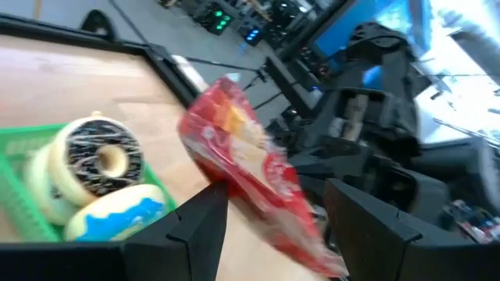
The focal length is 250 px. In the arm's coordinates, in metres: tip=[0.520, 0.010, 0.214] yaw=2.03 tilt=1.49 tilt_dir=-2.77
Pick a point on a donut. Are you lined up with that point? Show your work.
Donut: at (96, 163)
Spot straight below the gripper: (275, 187)
Offset right in the picture ≈ -0.070 m
Offset up in the picture ≈ 0.094 m
Picture right, in the arm's axes = (cos(yaw), sin(yaw)) = (cos(2.03), sin(2.03)) = (-0.443, 0.896)
Picture up, in the arm's axes = (-sin(yaw), cos(yaw)) = (-0.896, -0.443)
Move = offset right × picture right + offset up × picture up = -0.070 × (-0.443, 0.896) + 0.094 × (-0.896, -0.443) = (-0.053, -0.104) m
Goal = tip + move = (0.520, 0.010) + (-0.053, -0.104) = (0.467, -0.094) m
Length of the move = √((-0.053)² + (-0.104)²) = 0.117 m
Lined up (within 0.02 m)? 0.117 ≥ 0.02, so no
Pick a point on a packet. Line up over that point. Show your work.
Packet: at (235, 153)
Spot straight below the gripper: (275, 187)
Offset right in the picture ≈ -0.025 m
Offset up in the picture ≈ -0.003 m
Picture right, in the arm's axes = (cos(yaw), sin(yaw)) = (cos(2.03), sin(2.03)) = (-0.443, 0.896)
Picture up, in the arm's axes = (-sin(yaw), cos(yaw)) = (-0.896, -0.443)
Move = offset right × picture right + offset up × picture up = -0.025 × (-0.443, 0.896) + (-0.003) × (-0.896, -0.443) = (0.014, -0.021) m
Goal = tip + move = (0.520, 0.010) + (0.014, -0.021) = (0.534, -0.011) m
Length of the move = √(0.014² + (-0.021)²) = 0.025 m
Already lined up (within 0.02 m)? 0.025 ≥ 0.02, so no
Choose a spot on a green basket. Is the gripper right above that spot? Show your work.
Green basket: at (23, 139)
Spot straight below the gripper: (275, 187)
Offset right in the picture ≈ -0.124 m
Offset up in the picture ≈ 0.096 m
Picture right, in the arm's axes = (cos(yaw), sin(yaw)) = (cos(2.03), sin(2.03)) = (-0.443, 0.896)
Picture up, in the arm's axes = (-sin(yaw), cos(yaw)) = (-0.896, -0.443)
Move = offset right × picture right + offset up × picture up = -0.124 × (-0.443, 0.896) + 0.096 × (-0.896, -0.443) = (-0.031, -0.154) m
Goal = tip + move = (0.520, 0.010) + (-0.031, -0.154) = (0.489, -0.144) m
Length of the move = √((-0.031)² + (-0.154)²) = 0.157 m
Lined up (within 0.02 m)? 0.157 ≥ 0.02, so no
